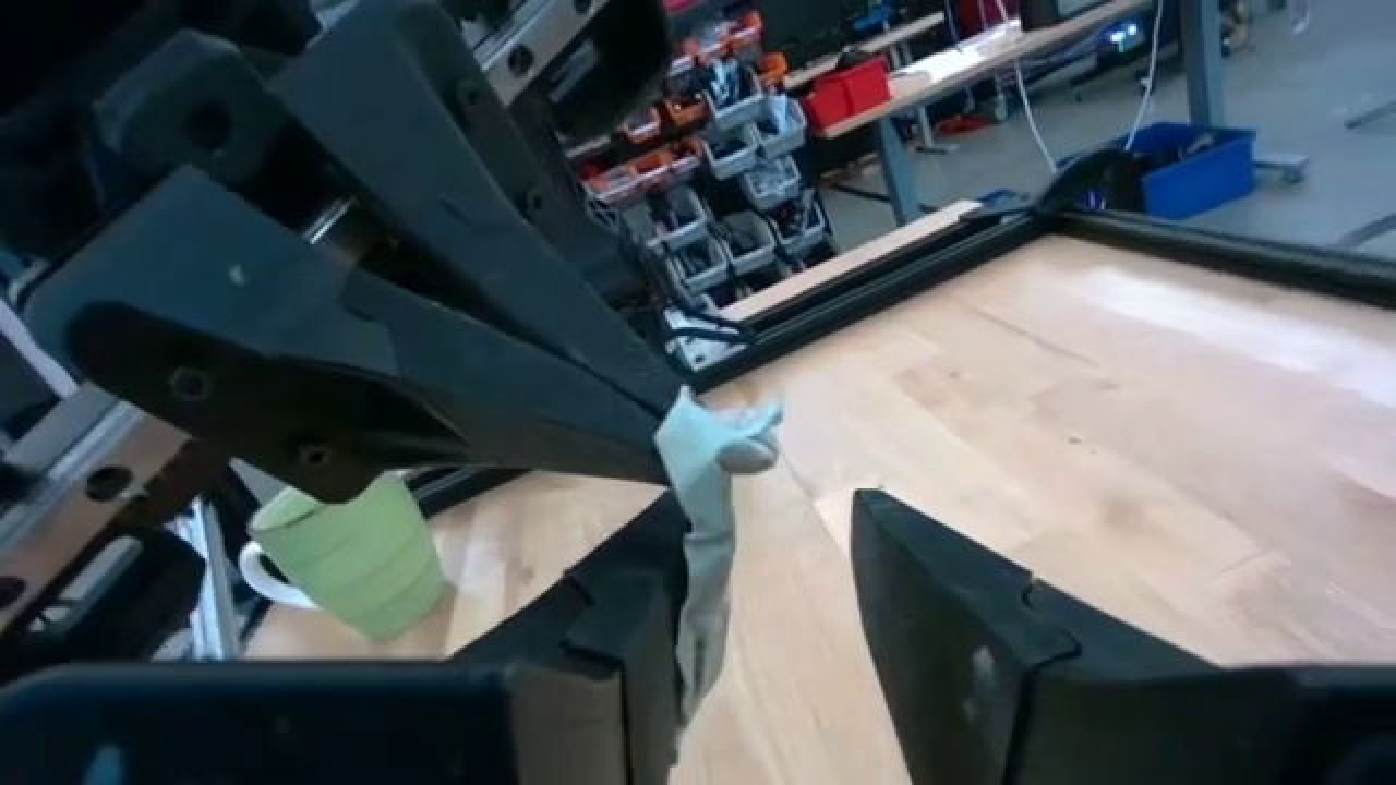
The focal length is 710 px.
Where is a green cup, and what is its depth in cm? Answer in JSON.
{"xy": [352, 548], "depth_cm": 41.9}
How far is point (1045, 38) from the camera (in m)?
1.97
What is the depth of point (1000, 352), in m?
0.46
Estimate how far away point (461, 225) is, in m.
0.10
